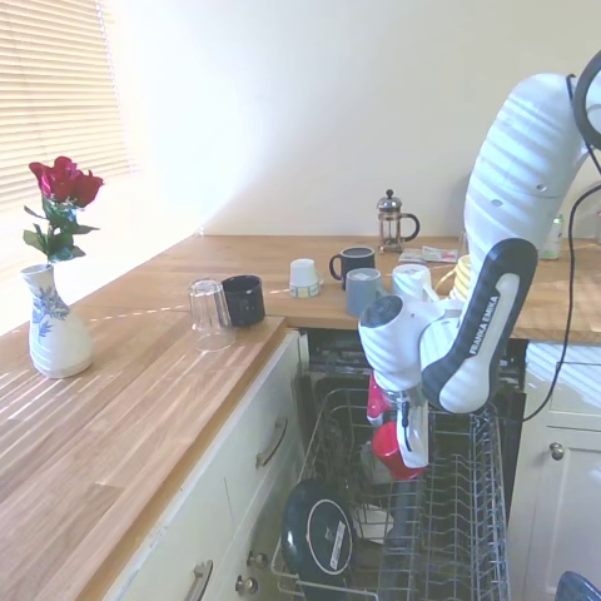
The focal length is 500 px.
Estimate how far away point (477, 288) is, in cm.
60.3
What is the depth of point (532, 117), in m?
0.532
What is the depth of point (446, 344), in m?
0.671
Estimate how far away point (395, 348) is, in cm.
72.1
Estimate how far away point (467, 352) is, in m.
0.627
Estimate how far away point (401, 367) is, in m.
0.739
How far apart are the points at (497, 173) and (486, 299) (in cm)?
14.7
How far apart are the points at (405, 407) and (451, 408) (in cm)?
12.6
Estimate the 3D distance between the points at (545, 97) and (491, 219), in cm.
13.9
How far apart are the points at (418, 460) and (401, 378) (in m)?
0.134
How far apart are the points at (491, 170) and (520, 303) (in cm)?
16.1
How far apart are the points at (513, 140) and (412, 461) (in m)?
0.488
